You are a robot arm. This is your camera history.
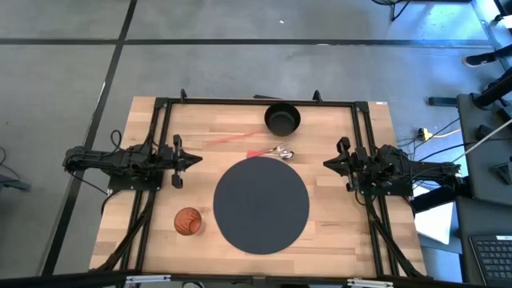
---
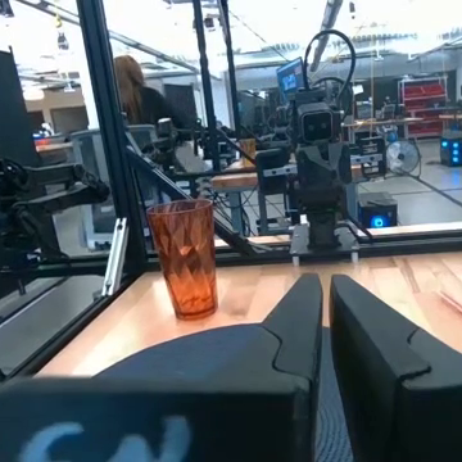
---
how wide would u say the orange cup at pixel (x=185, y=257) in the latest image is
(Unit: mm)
My estimate is 79 mm.
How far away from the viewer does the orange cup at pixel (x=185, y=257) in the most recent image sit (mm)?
Approximately 575 mm.
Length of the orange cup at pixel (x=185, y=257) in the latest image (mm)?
It's about 174 mm long.
